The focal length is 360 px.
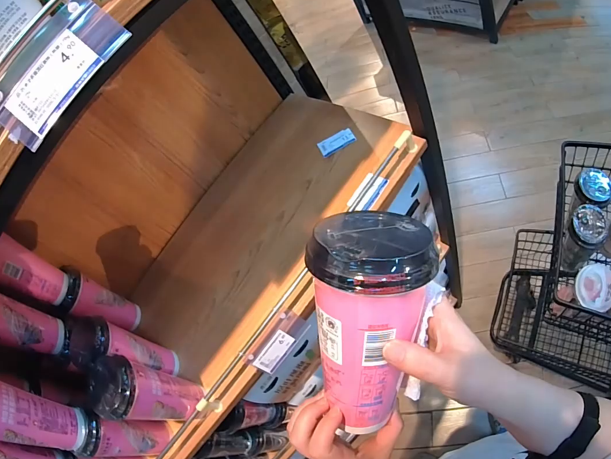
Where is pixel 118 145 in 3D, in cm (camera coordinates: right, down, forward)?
(-33.3, -15.3, 56.2)

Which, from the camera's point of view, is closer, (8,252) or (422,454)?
(8,252)

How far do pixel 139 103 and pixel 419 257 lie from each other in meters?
0.558

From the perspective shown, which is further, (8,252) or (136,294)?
(136,294)

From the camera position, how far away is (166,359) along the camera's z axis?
1.754ft

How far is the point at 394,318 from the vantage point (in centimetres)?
22.2

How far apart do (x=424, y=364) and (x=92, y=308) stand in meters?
0.567

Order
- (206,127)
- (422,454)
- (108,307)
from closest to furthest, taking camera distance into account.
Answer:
(108,307), (206,127), (422,454)

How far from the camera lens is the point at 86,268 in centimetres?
61.0

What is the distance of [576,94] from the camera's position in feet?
5.673

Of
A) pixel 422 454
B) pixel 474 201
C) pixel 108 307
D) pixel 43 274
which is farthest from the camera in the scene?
pixel 474 201

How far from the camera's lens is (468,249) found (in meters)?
1.563

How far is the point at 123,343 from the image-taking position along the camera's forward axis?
45.0 cm

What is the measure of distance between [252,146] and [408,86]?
36.5 centimetres

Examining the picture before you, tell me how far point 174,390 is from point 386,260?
1.241 feet

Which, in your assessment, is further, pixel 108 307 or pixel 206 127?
pixel 206 127

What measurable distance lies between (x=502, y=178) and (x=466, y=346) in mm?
1749

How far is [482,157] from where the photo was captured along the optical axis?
1.780 metres

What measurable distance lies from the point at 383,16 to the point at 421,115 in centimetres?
19.2

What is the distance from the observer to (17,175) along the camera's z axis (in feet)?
0.741

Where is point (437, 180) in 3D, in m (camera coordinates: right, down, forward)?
(0.268, -0.100, 0.686)

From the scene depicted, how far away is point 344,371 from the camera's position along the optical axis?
0.239m

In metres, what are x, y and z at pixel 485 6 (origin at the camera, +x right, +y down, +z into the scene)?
(1.311, -1.646, 1.989)
